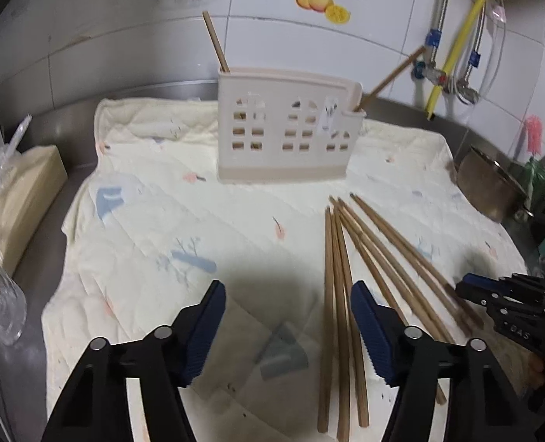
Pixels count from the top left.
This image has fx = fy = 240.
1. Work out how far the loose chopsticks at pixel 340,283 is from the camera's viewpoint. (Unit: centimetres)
21.0 cm
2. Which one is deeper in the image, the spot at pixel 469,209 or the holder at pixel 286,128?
the spot at pixel 469,209
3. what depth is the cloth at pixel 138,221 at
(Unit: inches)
9.4 in
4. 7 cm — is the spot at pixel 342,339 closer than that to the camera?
no
